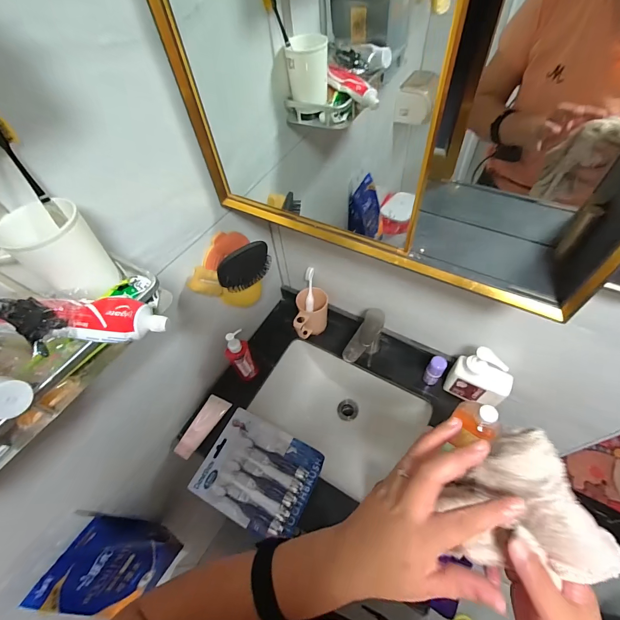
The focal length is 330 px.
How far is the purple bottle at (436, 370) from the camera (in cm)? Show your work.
Opposite edges: (443, 357), (426, 385)
True span ≈ 7.5 cm
Span in the image = √((443 − 426)² + (385 − 357)²) = 33 px
Distance from the camera = focal length × true span / span in the image = 330 × 7.5 / 33 = 75.0 cm
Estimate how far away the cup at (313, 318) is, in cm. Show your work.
Opposite edges: (313, 286), (310, 336)
True span ≈ 13.0 cm
Span in the image = √((313 − 310)² + (336 − 286)²) = 50 px
Distance from the camera = focal length × true span / span in the image = 330 × 13.0 / 50 = 85.8 cm
